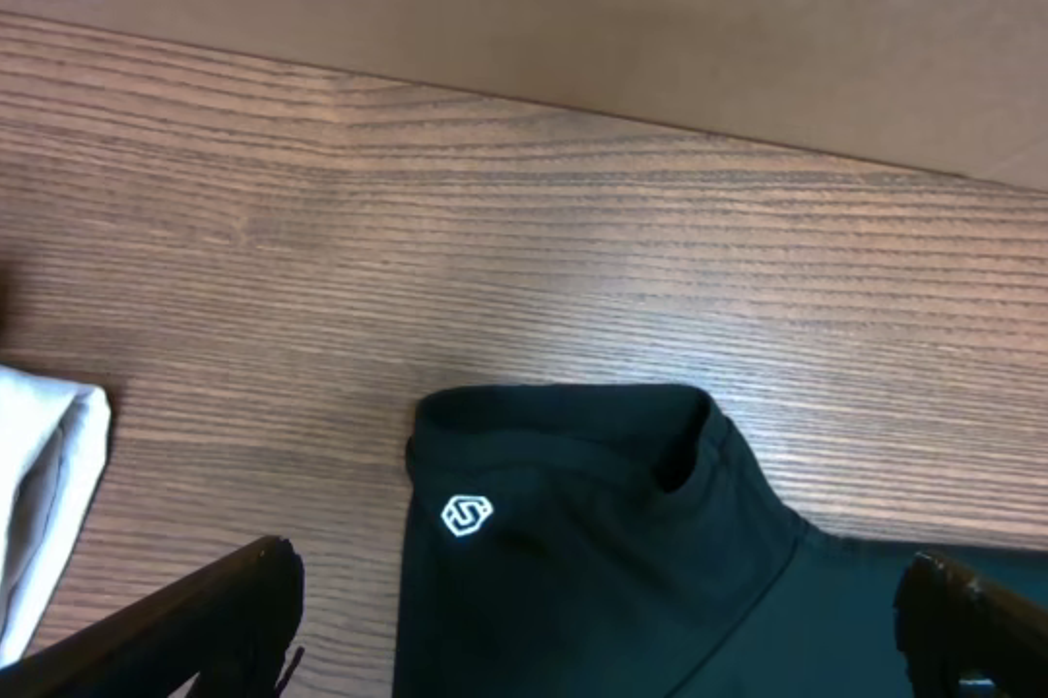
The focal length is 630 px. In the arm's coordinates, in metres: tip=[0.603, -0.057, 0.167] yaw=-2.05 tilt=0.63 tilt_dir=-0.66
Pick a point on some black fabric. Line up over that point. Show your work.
Black fabric: at (643, 582)
Going straight down, the gripper lands at: (551, 496)
Offset right in the picture ~ 0.038 m
Offset up in the picture ~ -0.033 m
Picture right, in the arm's axes = (cos(yaw), sin(yaw)) = (cos(-2.05), sin(-2.05)) = (-0.461, -0.887)
Picture up, in the arm's axes = (-sin(yaw), cos(yaw)) = (0.887, -0.461)
Move = offset right * picture right + offset up * picture up = 0.038 * (-0.461, -0.887) + (-0.033) * (0.887, -0.461) = (-0.047, -0.018) m
New position = tip + move = (0.603, -0.057) + (-0.047, -0.018) = (0.556, -0.075) m
Distance to move = sqrt((-0.047)**2 + (-0.018)**2) = 0.050 m
Lined up before the move (within 0.02 m)? 0.050 >= 0.02, so no
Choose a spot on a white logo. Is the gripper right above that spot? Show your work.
White logo: at (466, 512)
Going straight down, the gripper lands at: (551, 496)
Offset right in the picture ~ -0.033 m
Offset up in the picture ~ -0.006 m
Picture right, in the arm's axes = (cos(yaw), sin(yaw)) = (cos(-2.05), sin(-2.05)) = (-0.461, -0.887)
Picture up, in the arm's axes = (-sin(yaw), cos(yaw)) = (0.887, -0.461)
Move = offset right * picture right + offset up * picture up = -0.033 * (-0.461, -0.887) + (-0.006) * (0.887, -0.461) = (0.010, 0.032) m
New position = tip + move = (0.603, -0.057) + (0.010, 0.032) = (0.613, -0.025) m
Distance to move = sqrt(0.010**2 + 0.032**2) = 0.034 m
Lined up (within 0.02 m)? 0.034 >= 0.02, so no
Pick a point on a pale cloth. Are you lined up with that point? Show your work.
Pale cloth: at (43, 413)
Going straight down, the gripper lands at: (551, 496)
Offset right in the picture ~ -0.175 m
Offset up in the picture ~ 0.029 m
Picture right, in the arm's axes = (cos(yaw), sin(yaw)) = (cos(-2.05), sin(-2.05)) = (-0.461, -0.887)
Picture up, in the arm's axes = (-sin(yaw), cos(yaw)) = (0.887, -0.461)
Move = offset right * picture right + offset up * picture up = -0.175 * (-0.461, -0.887) + 0.029 * (0.887, -0.461) = (0.106, 0.142) m
New position = tip + move = (0.603, -0.057) + (0.106, 0.142) = (0.709, 0.085) m
Distance to move = sqrt(0.106**2 + 0.142**2) = 0.177 m
Lined up (within 0.02 m)? 0.177 >= 0.02, so no
